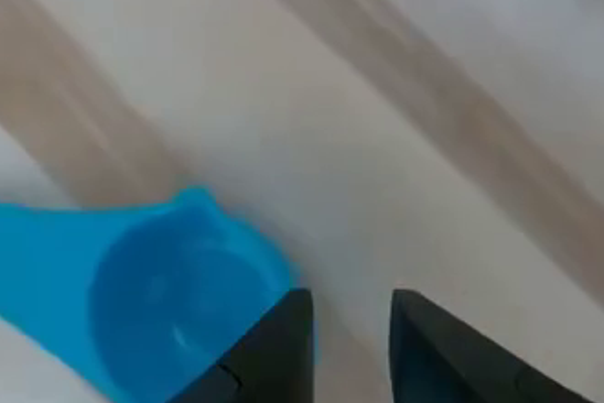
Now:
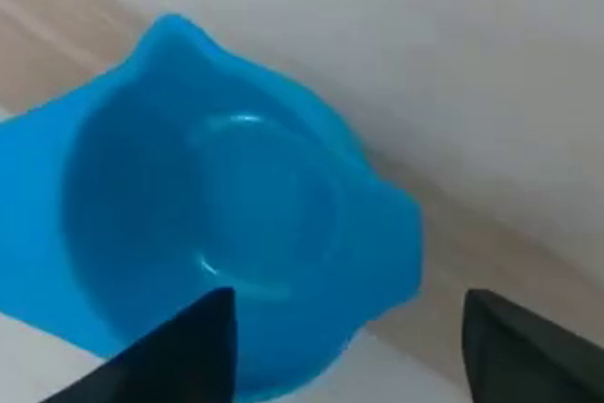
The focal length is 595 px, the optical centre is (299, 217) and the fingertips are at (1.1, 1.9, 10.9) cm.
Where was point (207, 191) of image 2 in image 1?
[192, 286]
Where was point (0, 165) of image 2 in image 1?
[60, 243]
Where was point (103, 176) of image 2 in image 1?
[126, 267]
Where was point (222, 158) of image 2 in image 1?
[208, 268]
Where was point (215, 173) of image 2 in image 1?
[200, 276]
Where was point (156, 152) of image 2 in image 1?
[165, 257]
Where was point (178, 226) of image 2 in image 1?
[166, 305]
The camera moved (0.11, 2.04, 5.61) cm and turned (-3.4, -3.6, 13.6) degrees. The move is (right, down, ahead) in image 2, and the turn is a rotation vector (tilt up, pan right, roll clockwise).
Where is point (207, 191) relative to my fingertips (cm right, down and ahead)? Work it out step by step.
Same point in image 1: (192, 286)
Lens distortion: small
With the camera's turn undone = (192, 286) rotated by (3.4, 3.6, -13.6) degrees = (245, 269)
Parallax in y = 269 - 191 = 78 px
Pixels from centre = 269 - 217 = 52 px
Depth = (focal length * move down - pixels from centre * move ahead) / parallax = (595 * 2.04 - 52 * 5.61) / 78 = (1213.8 - 291.72) / 78 = 922.08 / 78 = 11.8 cm
Right of the camera = (x - centre x) * depth / focal length = (207 - 299) * 11.8 / 595 = -1.8 cm
Down from the camera = (y - centre y) * depth / focal length = (191 - 217) * 11.8 / 595 = -0.5 cm
From the fingertips = (right, down, depth) - fingertips = (-1.8, -0.5, 11.8) - (1.1, 1.9, 10.9) = (-2.9, -2.4, 0.9) cm
Between the fingers? no
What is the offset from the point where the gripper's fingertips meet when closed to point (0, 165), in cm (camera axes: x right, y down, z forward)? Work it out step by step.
Same point in image 1: (60, 243)
Lens distortion: small
With the camera's turn undone = (60, 243) rotated by (3.4, 3.6, -13.6) degrees = (111, 257)
Parallax in x = 111 - 0 = 111 px
Pixels from centre = 111 - 299 = -188 px
Depth = (focal length * move right - pixels from centre * move ahead) / parallax = (595 * 0.11 - (-188) * 5.61) / 111 = (65.45 - (-1054.68)) / 111 = 1120.13 / 111 = 10.1 cm
Right of the camera = (x - centre x) * depth / focal length = (0 - 299) * 10.1 / 595 = -5.1 cm
Down from the camera = (y - centre y) * depth / focal length = (165 - 217) * 10.1 / 595 = -0.9 cm
From the fingertips = (right, down, depth) - fingertips = (-5.1, -0.9, 10.1) - (1.1, 1.9, 10.9) = (-6.2, -2.8, -0.8) cm
Between the fingers? no
